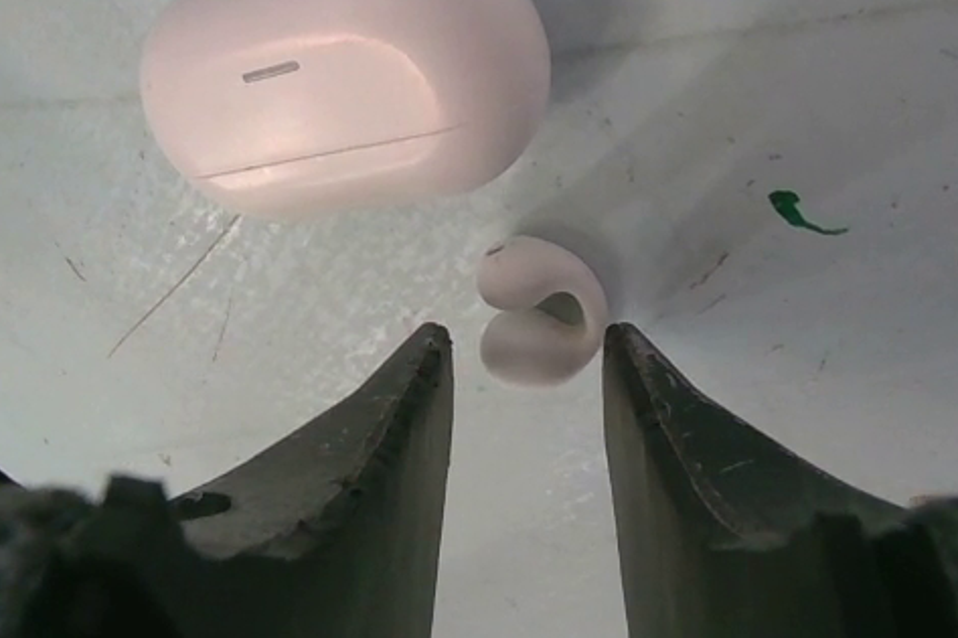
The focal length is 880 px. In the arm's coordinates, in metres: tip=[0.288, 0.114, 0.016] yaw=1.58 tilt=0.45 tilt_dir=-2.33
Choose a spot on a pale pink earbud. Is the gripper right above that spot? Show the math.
Pale pink earbud: pixel (543, 310)
Going straight down, the gripper lands at: (523, 339)
Gap right in the picture ≈ 0.002 m
Gap up in the picture ≈ 0.002 m
Picture right, in the arm's axes = (cos(yaw), sin(yaw)) = (cos(1.58), sin(1.58)) = (-0.009, 1.000)
Picture up, in the arm's axes = (-sin(yaw), cos(yaw)) = (-1.000, -0.009)
Move = gap right * picture right + gap up * picture up = 0.002 * (-0.009, 1.000) + 0.002 * (-1.000, -0.009) = (-0.002, 0.002) m
New position = tip + move = (0.288, 0.114) + (-0.002, 0.002) = (0.286, 0.116) m
Length of the move = sqrt((-0.002)^2 + 0.002^2) = 0.003 m
Lined up (within 0.02 m)? 0.003 < 0.02, so yes
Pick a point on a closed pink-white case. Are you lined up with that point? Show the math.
Closed pink-white case: pixel (345, 67)
Going straight down, the gripper lands at: (523, 339)
Gap right in the picture ≈ -0.019 m
Gap up in the picture ≈ 0.052 m
Picture right, in the arm's axes = (cos(yaw), sin(yaw)) = (cos(1.58), sin(1.58)) = (-0.009, 1.000)
Picture up, in the arm's axes = (-sin(yaw), cos(yaw)) = (-1.000, -0.009)
Move = gap right * picture right + gap up * picture up = -0.019 * (-0.009, 1.000) + 0.052 * (-1.000, -0.009) = (-0.052, -0.019) m
New position = tip + move = (0.288, 0.114) + (-0.052, -0.019) = (0.236, 0.095) m
Length of the move = sqrt((-0.052)^2 + (-0.019)^2) = 0.055 m
Lined up (within 0.02 m)? 0.055 >= 0.02, so no
